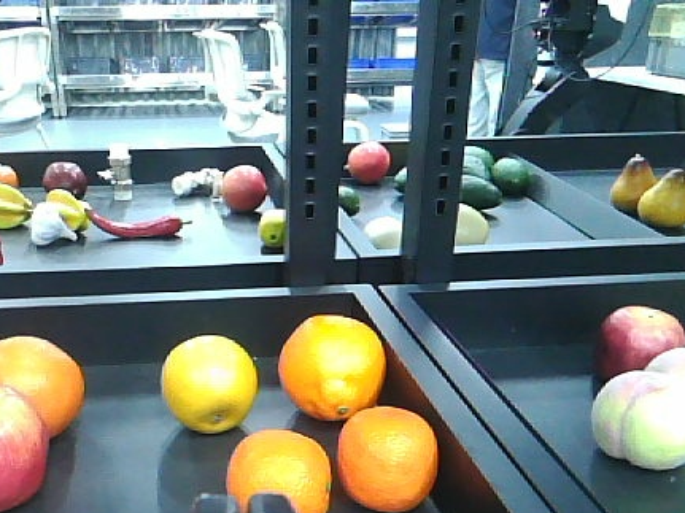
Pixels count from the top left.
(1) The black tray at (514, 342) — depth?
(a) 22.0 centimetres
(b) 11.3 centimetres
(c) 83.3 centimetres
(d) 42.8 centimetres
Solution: c
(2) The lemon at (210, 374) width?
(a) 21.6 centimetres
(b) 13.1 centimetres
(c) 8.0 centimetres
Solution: c
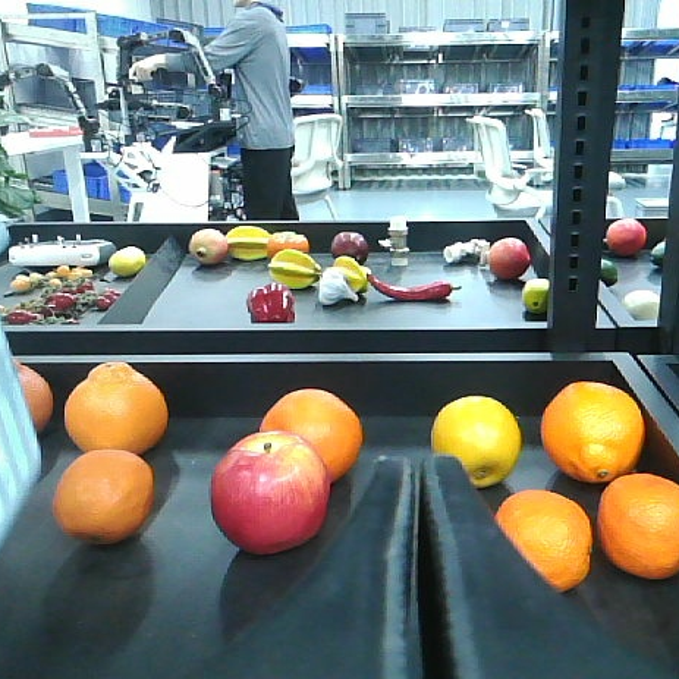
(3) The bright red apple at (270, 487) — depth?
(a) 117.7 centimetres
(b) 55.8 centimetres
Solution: b
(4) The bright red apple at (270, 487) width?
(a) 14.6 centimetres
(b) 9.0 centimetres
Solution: b
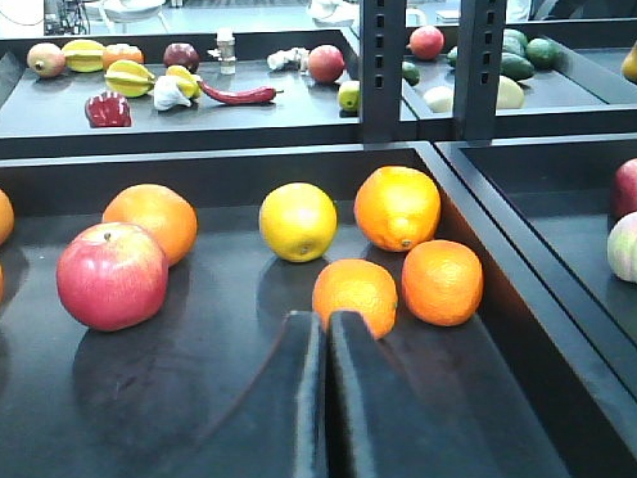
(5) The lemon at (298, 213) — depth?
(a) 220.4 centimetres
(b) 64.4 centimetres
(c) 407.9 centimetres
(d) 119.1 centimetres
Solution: b
